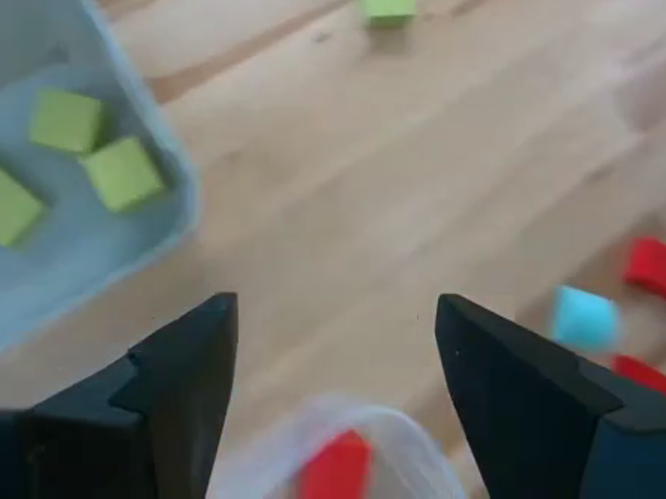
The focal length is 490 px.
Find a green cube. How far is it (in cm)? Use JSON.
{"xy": [69, 114], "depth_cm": 24.3}
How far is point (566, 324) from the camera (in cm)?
29.4
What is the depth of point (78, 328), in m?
0.260
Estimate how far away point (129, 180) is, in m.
0.243
